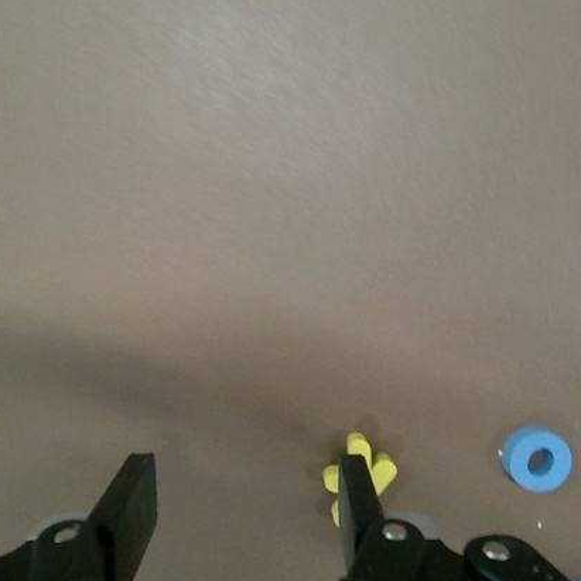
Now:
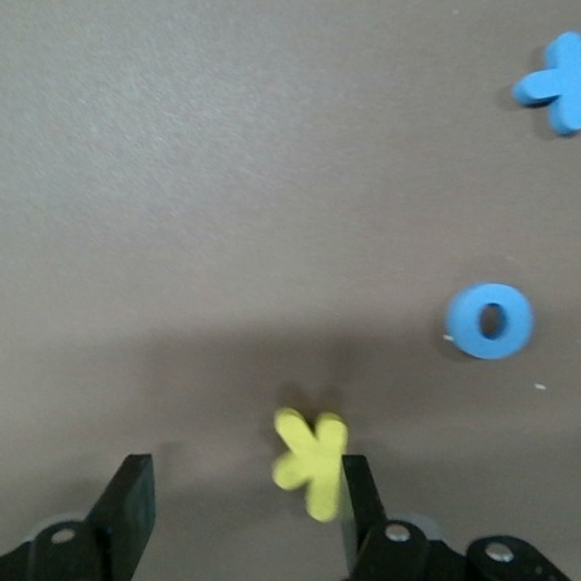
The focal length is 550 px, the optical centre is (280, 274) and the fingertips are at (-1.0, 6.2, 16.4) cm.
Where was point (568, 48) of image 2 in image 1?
out of view
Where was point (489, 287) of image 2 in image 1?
[552, 437]
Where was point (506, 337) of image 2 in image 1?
[541, 477]
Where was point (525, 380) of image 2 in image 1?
[533, 515]
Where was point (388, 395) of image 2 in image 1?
[435, 465]
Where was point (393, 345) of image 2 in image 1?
[460, 435]
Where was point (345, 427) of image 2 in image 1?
[396, 471]
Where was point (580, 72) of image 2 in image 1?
out of view
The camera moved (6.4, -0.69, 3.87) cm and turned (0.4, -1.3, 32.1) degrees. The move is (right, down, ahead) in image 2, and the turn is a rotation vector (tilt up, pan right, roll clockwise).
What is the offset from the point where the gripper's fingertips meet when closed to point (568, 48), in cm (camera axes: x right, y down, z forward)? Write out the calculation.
Match in image 1: out of view, so can't triangulate
Depth by eye ≈ 16.7 cm
Right of the camera ≈ 8.9 cm
Down from the camera ≈ -7.0 cm
From the fingertips = (right, down, depth) − fingertips = (8.9, -7.0, 16.7) − (-1.0, 6.2, 16.4) = (9.9, -13.2, 0.3) cm
Is that point where the fingertips would close? no
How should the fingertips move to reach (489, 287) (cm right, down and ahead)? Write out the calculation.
Match in image 1: (552, 437)
Lens distortion: small
Corrected for the turn = (552, 437) rotated by (-0.4, 1.3, -32.1) degrees = (614, 268)
Disparity in x = 614 − 489 = 125 px
Pixels from centre = 614 − 280 = 334 px
Depth = (focal length × move right − pixels from centre × move ahead) / disparity = (550 × 6.4 − 334 × 3.87) / 125 = (3520 − 1292.58) / 125 = 2227.42 / 125 = 17.8 cm
Right of the camera = (x − centre x) × depth / focal length = (489 − 280) × 17.8 / 550 = 6.8 cm
Down from the camera = (y − centre y) × depth / focal length = (287 − 274) × 17.8 / 550 = 0.4 cm
From the fingertips = (right, down, depth) − fingertips = (6.8, 0.4, 17.8) − (-1.0, 6.2, 16.4) = (7.8, -5.8, 1.4) cm
Is that point where the fingertips would close? no
